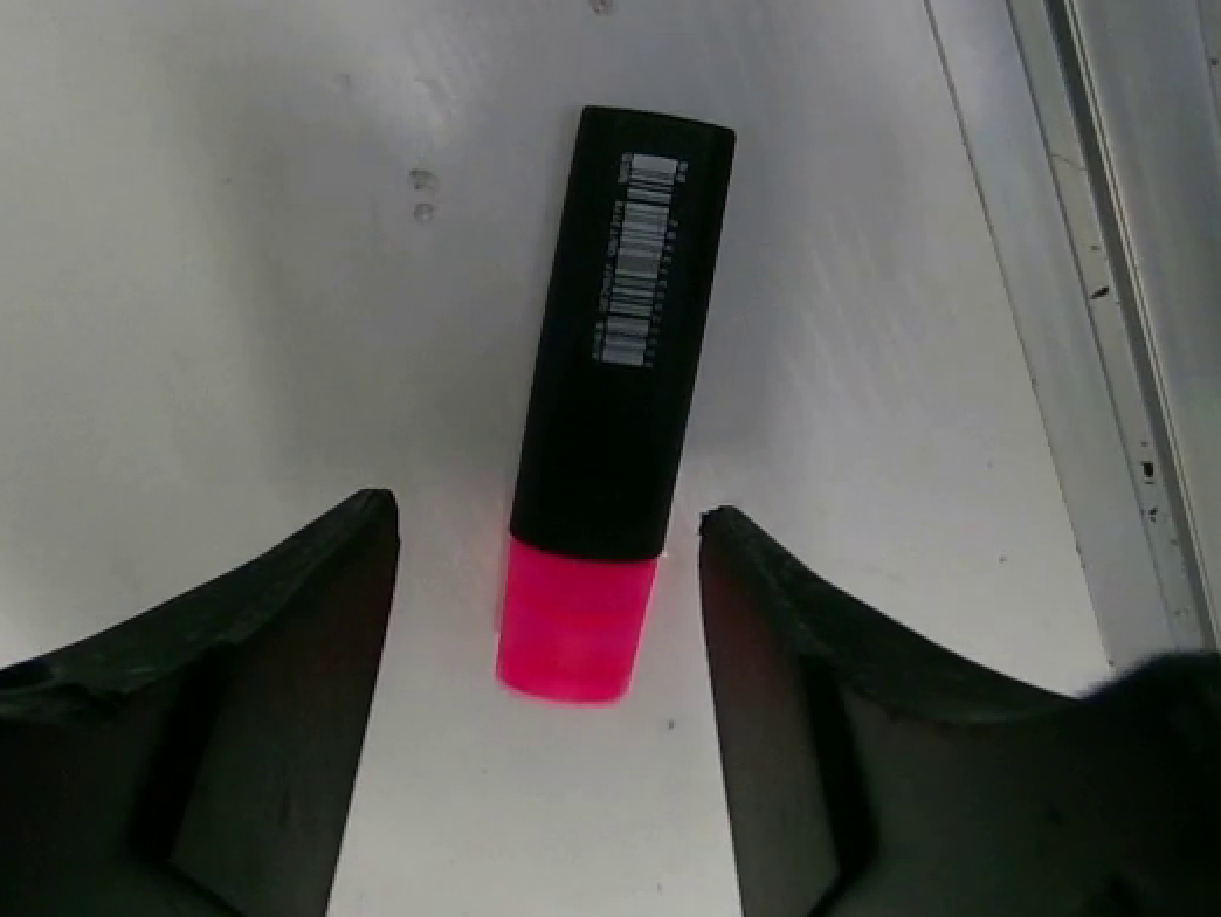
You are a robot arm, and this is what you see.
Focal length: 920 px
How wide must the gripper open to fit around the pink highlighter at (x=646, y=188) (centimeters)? 2.6 cm, roughly.
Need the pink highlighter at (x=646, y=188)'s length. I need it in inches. It's about 4.1 in long.
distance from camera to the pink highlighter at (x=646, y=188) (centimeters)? Approximately 13.8 cm.
